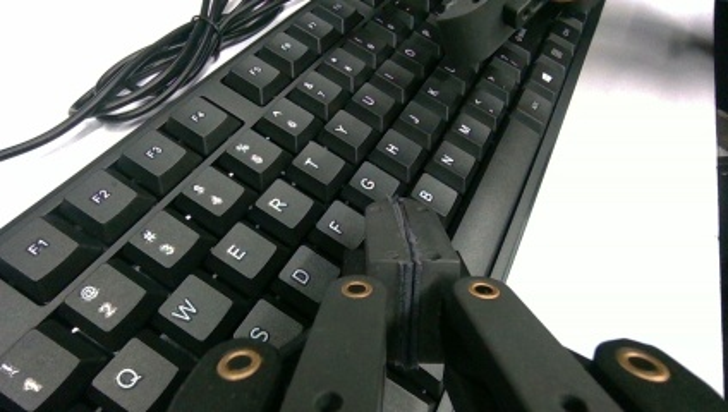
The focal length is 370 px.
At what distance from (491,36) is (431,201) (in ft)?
0.185

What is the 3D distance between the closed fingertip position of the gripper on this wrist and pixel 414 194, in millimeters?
20

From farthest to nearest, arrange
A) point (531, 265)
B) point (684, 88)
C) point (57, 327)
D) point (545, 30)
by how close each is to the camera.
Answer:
1. point (684, 88)
2. point (545, 30)
3. point (531, 265)
4. point (57, 327)

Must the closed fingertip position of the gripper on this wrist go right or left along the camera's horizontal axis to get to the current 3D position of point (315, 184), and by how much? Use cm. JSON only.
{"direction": "left", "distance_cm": 2.6}

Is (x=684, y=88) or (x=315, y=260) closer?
(x=315, y=260)

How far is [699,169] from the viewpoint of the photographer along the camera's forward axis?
194 millimetres

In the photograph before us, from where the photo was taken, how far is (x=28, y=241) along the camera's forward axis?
9.3 cm

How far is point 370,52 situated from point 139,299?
0.124 m

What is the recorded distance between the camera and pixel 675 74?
233 millimetres

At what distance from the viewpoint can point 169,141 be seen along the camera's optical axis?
11.5cm

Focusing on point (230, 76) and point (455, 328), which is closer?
point (455, 328)

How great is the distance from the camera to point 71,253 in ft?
0.309

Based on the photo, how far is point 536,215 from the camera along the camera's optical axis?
0.157 m

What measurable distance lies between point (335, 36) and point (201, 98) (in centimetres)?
6.6

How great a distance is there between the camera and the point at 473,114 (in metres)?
0.154

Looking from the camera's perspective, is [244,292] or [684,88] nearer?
[244,292]

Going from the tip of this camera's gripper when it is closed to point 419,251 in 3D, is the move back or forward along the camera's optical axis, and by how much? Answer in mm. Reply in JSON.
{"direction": "back", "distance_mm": 38}

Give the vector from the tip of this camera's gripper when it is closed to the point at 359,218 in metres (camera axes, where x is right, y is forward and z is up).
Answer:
(-0.011, 0.005, 0.003)

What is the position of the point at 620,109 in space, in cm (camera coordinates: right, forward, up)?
(14.2, 20.4, 5.4)

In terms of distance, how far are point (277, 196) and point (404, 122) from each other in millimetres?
58

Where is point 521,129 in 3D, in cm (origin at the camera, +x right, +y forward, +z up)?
(6.6, 15.6, 3.2)

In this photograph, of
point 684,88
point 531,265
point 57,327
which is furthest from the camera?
point 684,88

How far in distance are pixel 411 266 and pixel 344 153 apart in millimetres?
70

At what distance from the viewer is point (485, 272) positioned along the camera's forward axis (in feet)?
0.390

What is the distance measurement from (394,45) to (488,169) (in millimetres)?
72

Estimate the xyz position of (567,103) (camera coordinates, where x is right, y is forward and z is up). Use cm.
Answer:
(9.8, 17.8, 4.9)

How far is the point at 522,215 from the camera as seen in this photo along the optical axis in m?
0.139
